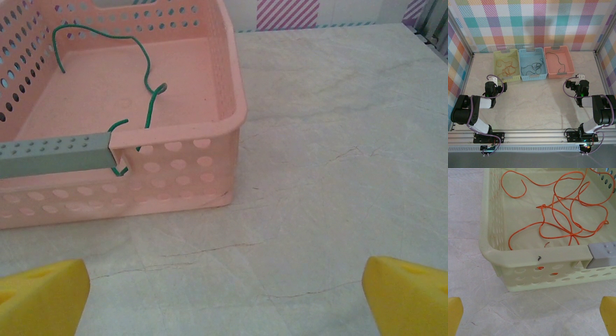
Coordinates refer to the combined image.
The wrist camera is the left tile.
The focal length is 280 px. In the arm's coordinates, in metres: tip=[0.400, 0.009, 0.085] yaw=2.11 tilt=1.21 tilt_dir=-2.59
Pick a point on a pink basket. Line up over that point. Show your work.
Pink basket: pixel (235, 104)
Where the gripper would land: (230, 327)
Offset right in the image: about 0.006 m
Offset up in the image: about 0.082 m
Image right, in the arm's axes = (cos(yaw), sin(yaw)) = (cos(2.11), sin(2.11)) = (-0.513, 0.858)
Image up, in the arm's axes = (-sin(yaw), cos(yaw)) = (-0.858, -0.513)
Move = offset right * image right + offset up * image up = 0.006 * (-0.513, 0.858) + 0.082 * (-0.858, -0.513) = (-0.073, -0.037) m
New position = tip + move = (0.400, 0.009) + (-0.073, -0.037) = (0.327, -0.028) m
Distance to move = sqrt((-0.073)^2 + (-0.037)^2) = 0.082 m
Lined up already (within 0.02 m)? 0.082 >= 0.02, so no
